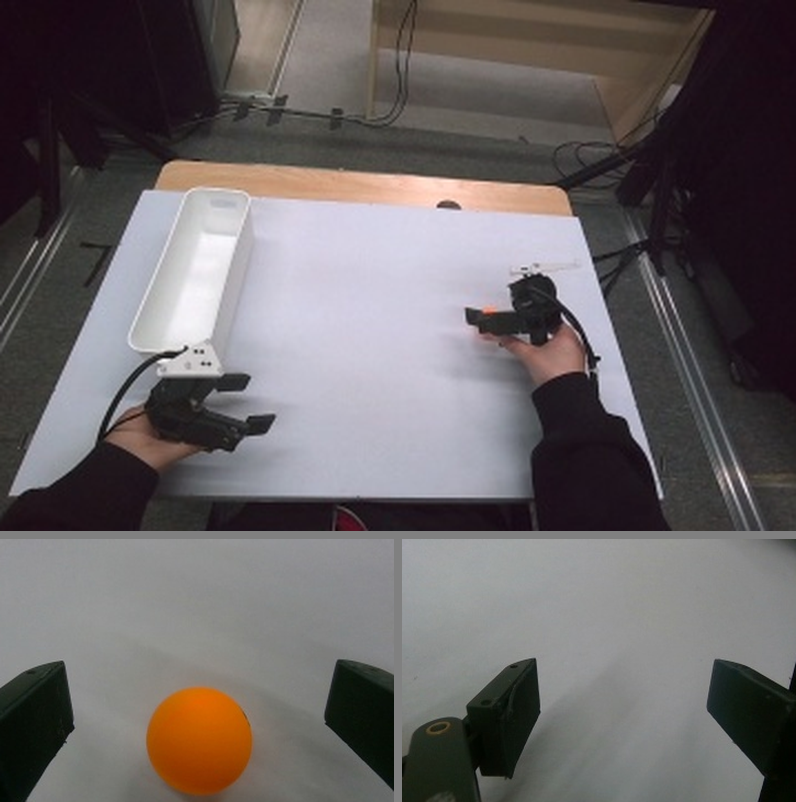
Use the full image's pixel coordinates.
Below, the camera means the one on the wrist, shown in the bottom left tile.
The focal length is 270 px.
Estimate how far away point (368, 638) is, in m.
0.13
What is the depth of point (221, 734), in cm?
9.4
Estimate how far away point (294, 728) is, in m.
0.12
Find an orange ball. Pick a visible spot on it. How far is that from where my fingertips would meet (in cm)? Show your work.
Where the fingertips would meet: at (200, 692), depth ≈ 11.2 cm
Orange ball: at (200, 740), depth ≈ 9.4 cm
Ahead = object depth - fingertip depth = 9.4 - 11.2 = -1.8 cm
Right of the fingertips ≈ -0.2 cm
Down from the fingertips ≈ 1.6 cm
Straight-line distance = √(ahead² + right² + down²) = √((-1.8)² + (-0.2)² + 1.6²) = 2.4 cm
